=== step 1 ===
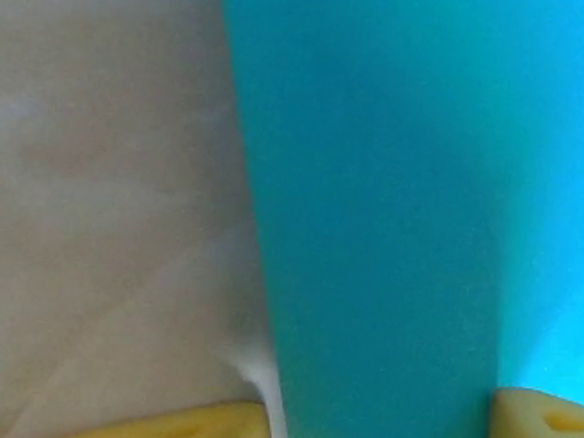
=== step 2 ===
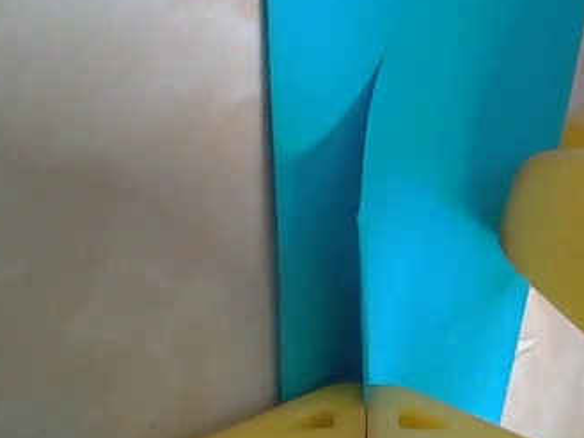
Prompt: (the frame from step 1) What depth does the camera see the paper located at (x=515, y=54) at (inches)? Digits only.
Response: 3.2

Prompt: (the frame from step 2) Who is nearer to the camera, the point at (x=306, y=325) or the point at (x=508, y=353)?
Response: point at (x=306, y=325)

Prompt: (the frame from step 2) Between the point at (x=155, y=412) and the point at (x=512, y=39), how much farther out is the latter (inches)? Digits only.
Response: 0.8

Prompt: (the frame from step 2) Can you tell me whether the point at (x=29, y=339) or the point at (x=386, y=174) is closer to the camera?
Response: point at (x=29, y=339)

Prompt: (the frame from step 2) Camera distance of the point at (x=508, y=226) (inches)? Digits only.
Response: 3.8

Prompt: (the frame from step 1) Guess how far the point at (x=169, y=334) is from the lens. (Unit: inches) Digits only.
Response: 3.2

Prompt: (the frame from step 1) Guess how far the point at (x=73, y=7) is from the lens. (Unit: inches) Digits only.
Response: 2.5

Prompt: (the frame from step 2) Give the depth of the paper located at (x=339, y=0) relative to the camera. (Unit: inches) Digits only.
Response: 3.2

